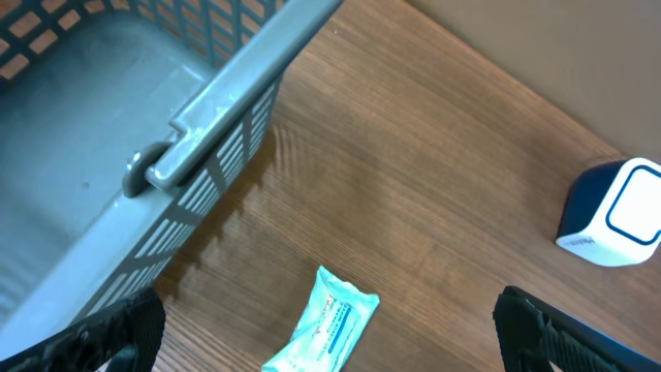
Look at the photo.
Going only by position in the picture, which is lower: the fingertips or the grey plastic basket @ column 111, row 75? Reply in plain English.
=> In the picture, the fingertips appear lower than the grey plastic basket @ column 111, row 75.
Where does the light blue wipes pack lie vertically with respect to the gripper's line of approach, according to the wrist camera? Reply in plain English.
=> Nudge it 20 centimeters down.
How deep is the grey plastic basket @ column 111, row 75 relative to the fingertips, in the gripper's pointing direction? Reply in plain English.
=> About 30 centimeters.
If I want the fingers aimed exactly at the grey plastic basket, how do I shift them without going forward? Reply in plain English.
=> Shift 24 centimeters to the left and 2 centimeters up.
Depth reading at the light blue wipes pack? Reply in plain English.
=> It's about 36 centimeters away.
